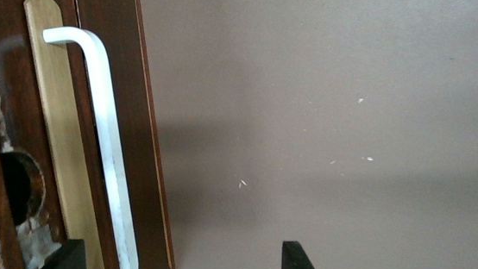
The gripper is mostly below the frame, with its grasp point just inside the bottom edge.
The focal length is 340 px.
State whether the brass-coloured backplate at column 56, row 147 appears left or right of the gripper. Left!
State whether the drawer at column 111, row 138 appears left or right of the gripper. Left!
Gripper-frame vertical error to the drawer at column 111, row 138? Up: 5.6 cm
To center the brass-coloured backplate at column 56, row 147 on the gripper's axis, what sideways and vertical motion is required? Left: 7.4 cm, then up: 5.2 cm
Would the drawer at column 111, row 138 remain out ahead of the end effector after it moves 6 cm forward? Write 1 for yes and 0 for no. 0
